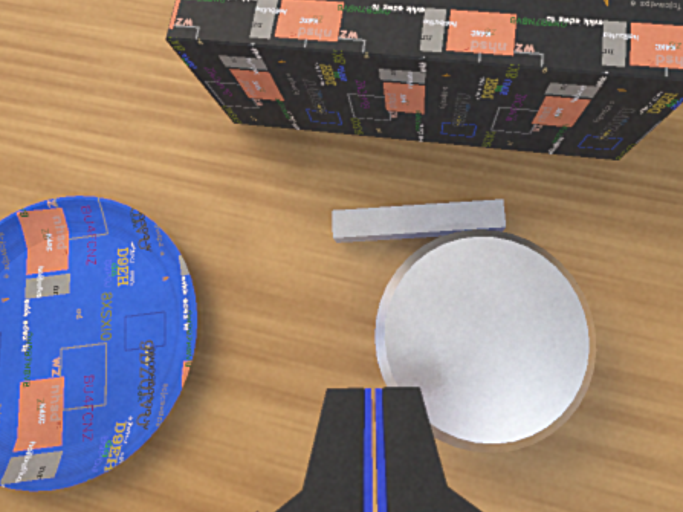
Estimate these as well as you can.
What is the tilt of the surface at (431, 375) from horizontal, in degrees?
0°
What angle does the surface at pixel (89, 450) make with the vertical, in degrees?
65°
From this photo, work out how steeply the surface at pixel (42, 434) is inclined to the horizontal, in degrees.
0°
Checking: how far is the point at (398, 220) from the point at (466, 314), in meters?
0.057 m
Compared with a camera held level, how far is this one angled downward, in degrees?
77°
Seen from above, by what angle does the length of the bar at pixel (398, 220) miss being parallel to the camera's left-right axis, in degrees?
2°
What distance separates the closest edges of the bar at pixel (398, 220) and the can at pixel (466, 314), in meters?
0.005 m
